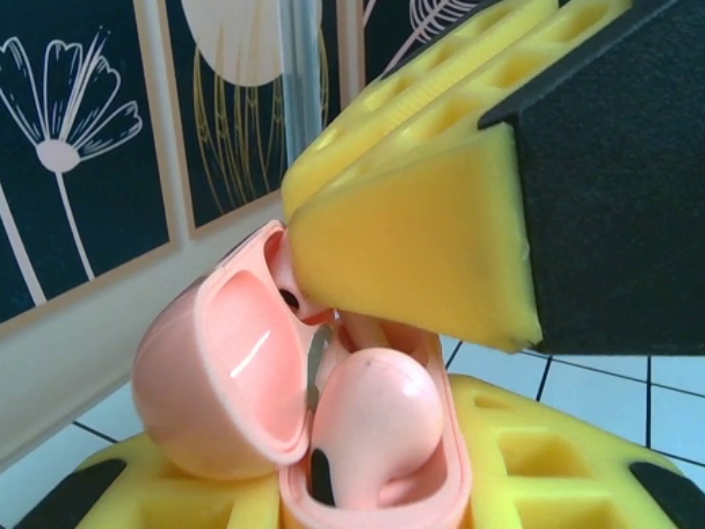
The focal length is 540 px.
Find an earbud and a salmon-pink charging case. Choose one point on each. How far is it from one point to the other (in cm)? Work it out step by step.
Earbud: pixel (378, 419), depth ≈ 5.9 cm
Salmon-pink charging case: pixel (223, 358), depth ≈ 5.8 cm
Gap in the image plane ≈ 1.8 cm
Depth gap = 5.9 - 5.8 = 0.1 cm
Total distance = sqrt(gap in the image plane^2 + depth gap^2) = sqrt(1.8^2 + 0.1^2) = 1.8 cm
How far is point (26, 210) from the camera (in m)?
0.48
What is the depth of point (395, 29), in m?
0.74
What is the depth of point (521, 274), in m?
0.07
